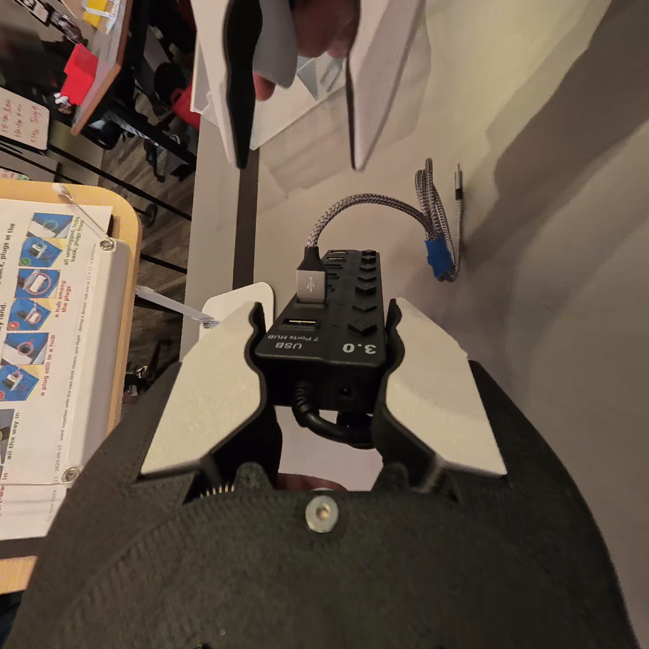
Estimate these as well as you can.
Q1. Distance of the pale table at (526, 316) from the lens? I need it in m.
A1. 0.208

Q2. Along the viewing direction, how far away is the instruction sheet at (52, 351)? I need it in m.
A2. 0.228

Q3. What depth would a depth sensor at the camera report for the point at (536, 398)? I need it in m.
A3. 0.197

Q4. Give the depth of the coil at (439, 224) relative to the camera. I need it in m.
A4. 0.213

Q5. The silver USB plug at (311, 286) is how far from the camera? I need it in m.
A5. 0.119

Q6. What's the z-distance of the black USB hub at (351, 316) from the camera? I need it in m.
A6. 0.110

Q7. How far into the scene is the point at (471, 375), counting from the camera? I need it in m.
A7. 0.083

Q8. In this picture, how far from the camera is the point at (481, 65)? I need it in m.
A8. 0.259

